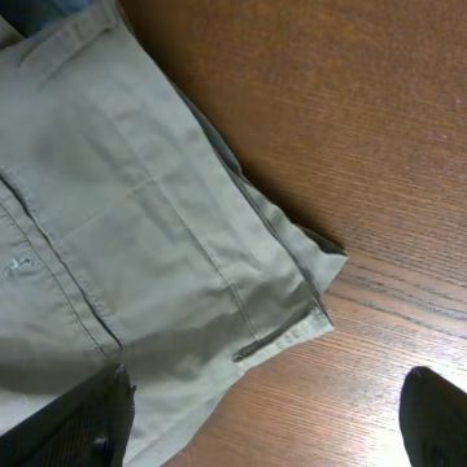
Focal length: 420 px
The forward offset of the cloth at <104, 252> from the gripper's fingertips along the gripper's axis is fifteen centimetres.
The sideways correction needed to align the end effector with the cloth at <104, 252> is ten centimetres left.
